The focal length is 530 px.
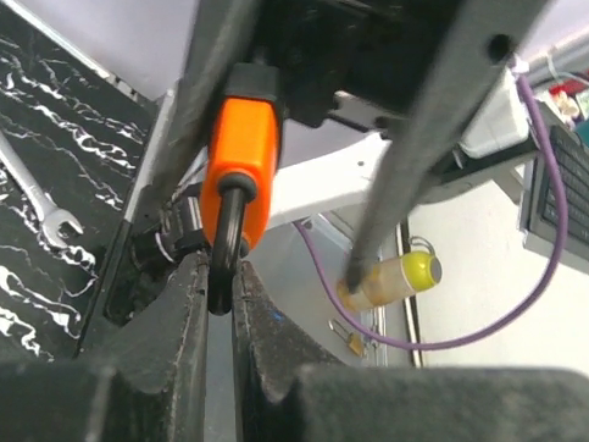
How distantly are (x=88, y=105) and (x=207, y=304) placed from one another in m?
0.634

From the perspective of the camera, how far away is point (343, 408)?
0.033 meters

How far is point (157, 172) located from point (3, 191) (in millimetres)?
463

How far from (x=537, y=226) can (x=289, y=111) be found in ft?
1.972

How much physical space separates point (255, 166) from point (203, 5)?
0.178 ft

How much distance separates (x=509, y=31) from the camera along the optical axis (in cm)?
15.7

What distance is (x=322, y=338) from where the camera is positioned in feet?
2.885

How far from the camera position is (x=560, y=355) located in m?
2.189

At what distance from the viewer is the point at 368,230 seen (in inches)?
6.23

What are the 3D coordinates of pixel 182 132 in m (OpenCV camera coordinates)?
(-0.033, -0.026, 0.151)

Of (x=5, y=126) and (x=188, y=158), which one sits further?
(x=5, y=126)

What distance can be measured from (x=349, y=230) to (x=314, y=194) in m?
0.560

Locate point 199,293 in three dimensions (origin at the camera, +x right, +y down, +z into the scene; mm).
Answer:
(-20, 15, 111)

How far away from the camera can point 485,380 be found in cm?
3.5

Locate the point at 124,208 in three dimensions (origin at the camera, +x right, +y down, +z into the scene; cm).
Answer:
(-21.7, -1.6, 65.3)

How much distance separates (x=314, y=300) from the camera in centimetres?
90.2

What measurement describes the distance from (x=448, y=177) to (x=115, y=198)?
393 mm

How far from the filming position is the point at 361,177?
540mm

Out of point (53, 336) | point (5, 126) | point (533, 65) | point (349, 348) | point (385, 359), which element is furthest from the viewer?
point (385, 359)

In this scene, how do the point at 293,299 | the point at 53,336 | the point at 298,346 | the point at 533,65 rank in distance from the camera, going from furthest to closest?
the point at 293,299, the point at 533,65, the point at 53,336, the point at 298,346

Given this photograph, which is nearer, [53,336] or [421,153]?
[421,153]

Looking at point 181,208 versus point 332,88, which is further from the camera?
point 181,208

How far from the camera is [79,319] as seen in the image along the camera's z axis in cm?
54.8
